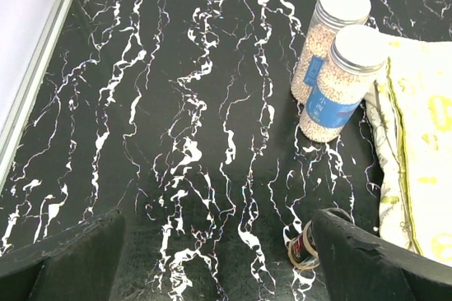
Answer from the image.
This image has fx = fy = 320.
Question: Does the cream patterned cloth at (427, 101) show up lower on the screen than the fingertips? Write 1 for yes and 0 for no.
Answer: 0

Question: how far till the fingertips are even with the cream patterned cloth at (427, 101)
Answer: 11.4 in

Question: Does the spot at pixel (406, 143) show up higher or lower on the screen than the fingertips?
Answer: higher

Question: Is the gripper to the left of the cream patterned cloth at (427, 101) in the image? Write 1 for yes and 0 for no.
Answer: 1

